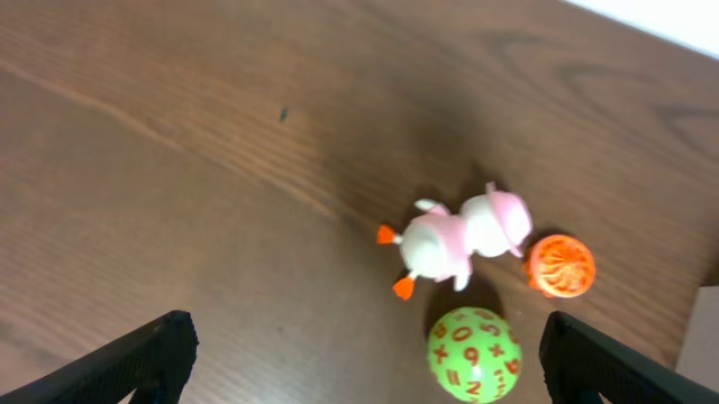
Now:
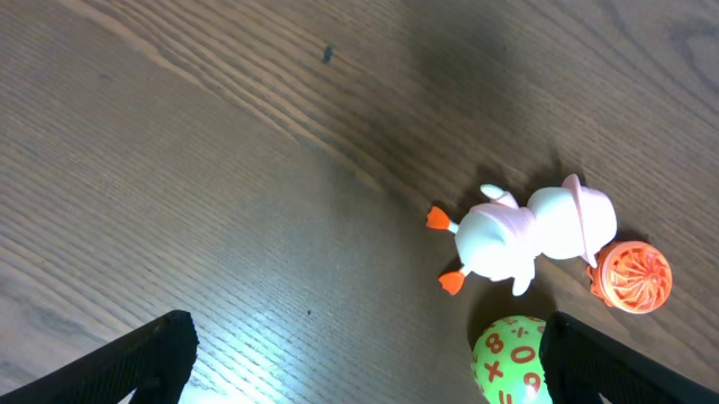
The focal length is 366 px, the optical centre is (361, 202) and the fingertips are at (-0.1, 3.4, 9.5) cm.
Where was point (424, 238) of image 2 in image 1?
[376, 253]
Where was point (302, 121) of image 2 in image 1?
[266, 168]
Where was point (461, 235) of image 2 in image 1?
[404, 244]
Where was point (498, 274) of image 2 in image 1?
[440, 274]
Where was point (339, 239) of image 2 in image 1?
[303, 263]
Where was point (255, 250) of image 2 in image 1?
[231, 280]
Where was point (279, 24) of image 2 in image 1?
[243, 96]
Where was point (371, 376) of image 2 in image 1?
[339, 384]
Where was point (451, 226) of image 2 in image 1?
[396, 238]
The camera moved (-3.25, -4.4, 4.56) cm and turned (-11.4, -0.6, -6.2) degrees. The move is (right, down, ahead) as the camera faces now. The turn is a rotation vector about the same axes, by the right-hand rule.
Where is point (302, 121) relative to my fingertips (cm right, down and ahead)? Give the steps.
In image 1: (266, 168)
Lens distortion: small
With the camera's turn undone = (266, 168) rotated by (11.4, 0.6, 6.2) degrees = (275, 82)
Disparity in y = 82 - 121 = -39 px
Pixels from centre = 82 - 202 = -120 px
Depth = (focal length · move down - pixels from centre · move ahead) / disparity = (366 · (-4.4) - (-120) · 4.56) / (-39) = (-1610.4 - (-547.2)) / (-39) = -1063.2 / (-39) = 27.3 cm
Right of the camera = (x - centre x) · depth / focal length = (302 - 361) · 27.3 / 366 = -4.4 cm
Down from the camera = (y - centre y) · depth / focal length = (121 - 202) · 27.3 / 366 = -6.0 cm
Offset = (right, down, depth) - fingertips = (-4.4, -6.0, 27.3) - (-0.1, 3.4, 9.5) = (-4.3, -9.4, 17.8) cm
Would closing now pinch that exact spot? no
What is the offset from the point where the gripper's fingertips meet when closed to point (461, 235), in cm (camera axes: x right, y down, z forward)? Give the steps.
In image 1: (404, 244)
Lens distortion: small
With the camera's turn undone = (404, 244) rotated by (11.4, 0.6, 6.2) degrees = (407, 176)
Disparity in y = 176 - 235 = -59 px
Pixels from centre = 176 - 202 = -26 px
Depth = (focal length · move down - pixels from centre · move ahead) / disparity = (366 · (-4.4) - (-26) · 4.56) / (-59) = (-1610.4 - (-118.56)) / (-59) = -1491.84 / (-59) = 25.3 cm
Right of the camera = (x - centre x) · depth / focal length = (461 - 361) · 25.3 / 366 = 6.9 cm
Down from the camera = (y - centre y) · depth / focal length = (235 - 202) · 25.3 / 366 = 2.3 cm
Offset = (right, down, depth) - fingertips = (6.9, 2.3, 25.3) - (-0.1, 3.4, 9.5) = (7.0, -1.1, 15.8) cm
Would closing now pinch that exact spot? no
